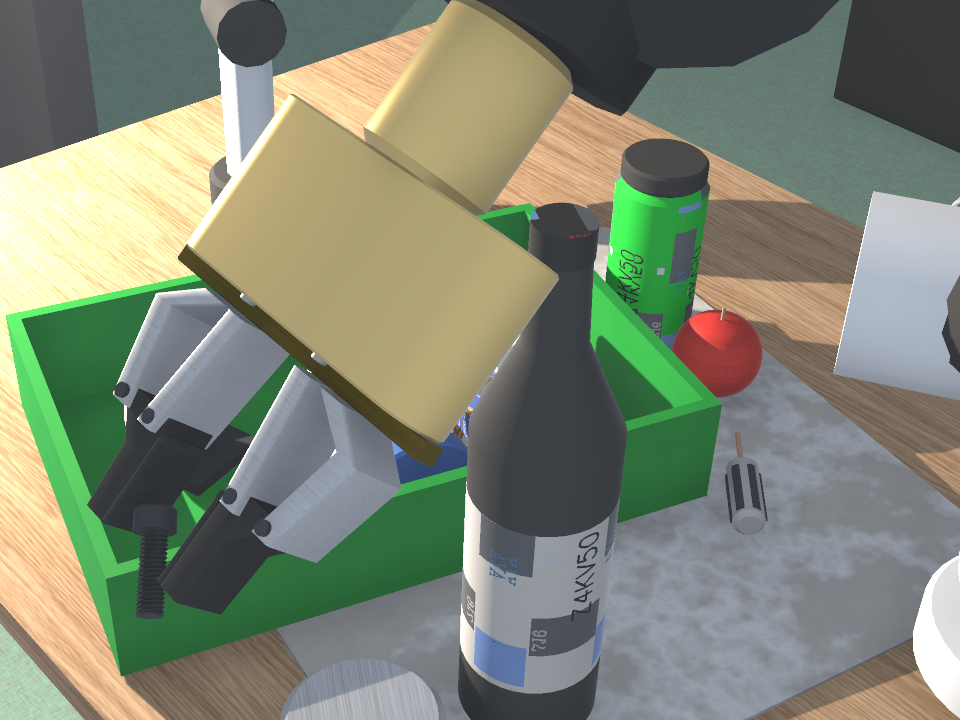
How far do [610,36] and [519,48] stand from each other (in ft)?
0.082

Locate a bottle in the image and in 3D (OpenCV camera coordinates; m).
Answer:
(542, 500), at (0.029, 0.065, 0.690)

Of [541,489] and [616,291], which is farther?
[616,291]

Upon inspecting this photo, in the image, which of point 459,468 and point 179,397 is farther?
point 459,468

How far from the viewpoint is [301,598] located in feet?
2.782

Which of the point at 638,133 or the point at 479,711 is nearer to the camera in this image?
the point at 479,711

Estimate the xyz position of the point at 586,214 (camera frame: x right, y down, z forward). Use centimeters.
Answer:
(4.6, -6.3, 64.9)

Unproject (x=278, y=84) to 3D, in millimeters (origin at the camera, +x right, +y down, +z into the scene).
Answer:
(-191, -261, 1413)

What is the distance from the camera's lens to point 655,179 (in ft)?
3.228

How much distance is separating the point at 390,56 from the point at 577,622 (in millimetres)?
855

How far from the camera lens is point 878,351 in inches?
30.78

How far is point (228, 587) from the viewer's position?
0.410 metres

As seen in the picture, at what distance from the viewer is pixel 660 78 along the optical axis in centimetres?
334.7

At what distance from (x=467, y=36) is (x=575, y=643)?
429mm

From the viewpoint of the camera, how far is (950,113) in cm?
308.9

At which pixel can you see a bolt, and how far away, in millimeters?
(152,555), 419 millimeters

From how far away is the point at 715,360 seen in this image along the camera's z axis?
1006 mm

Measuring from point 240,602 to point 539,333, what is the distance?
0.891 feet

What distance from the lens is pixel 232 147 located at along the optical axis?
1.183m
